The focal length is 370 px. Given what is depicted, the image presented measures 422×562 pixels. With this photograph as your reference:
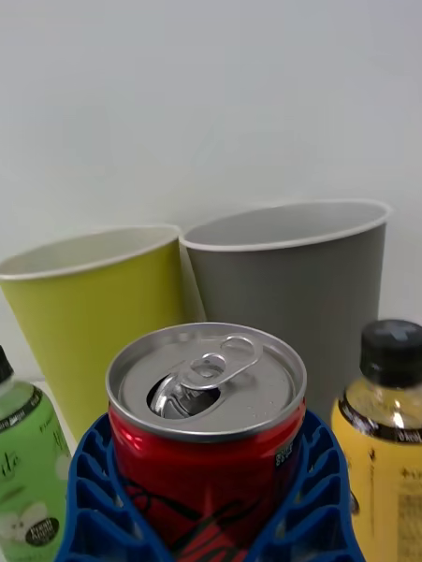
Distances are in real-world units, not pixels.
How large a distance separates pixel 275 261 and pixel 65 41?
357mm

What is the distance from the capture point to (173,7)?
0.393m

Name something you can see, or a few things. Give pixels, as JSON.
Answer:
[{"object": "red can", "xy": [207, 435]}]

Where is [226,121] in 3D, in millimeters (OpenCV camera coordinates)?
(18, -182, 419)

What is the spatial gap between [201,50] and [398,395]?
0.394 metres

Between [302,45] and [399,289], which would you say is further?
[399,289]

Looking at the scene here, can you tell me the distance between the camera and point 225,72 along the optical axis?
404 millimetres

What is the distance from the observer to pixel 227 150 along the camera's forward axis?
42.9cm

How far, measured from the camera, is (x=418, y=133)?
0.407m

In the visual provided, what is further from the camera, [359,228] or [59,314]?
[59,314]

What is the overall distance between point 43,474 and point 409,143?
47.0 cm

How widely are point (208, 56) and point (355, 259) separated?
27.7 cm

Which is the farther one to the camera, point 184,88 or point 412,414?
point 184,88

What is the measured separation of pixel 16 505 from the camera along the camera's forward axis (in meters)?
0.231

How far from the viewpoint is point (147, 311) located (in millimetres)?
358

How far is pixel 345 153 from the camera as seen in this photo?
421mm

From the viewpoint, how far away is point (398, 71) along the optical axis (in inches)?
15.27

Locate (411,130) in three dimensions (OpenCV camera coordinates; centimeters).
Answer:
(22.2, -16.7, 40.7)
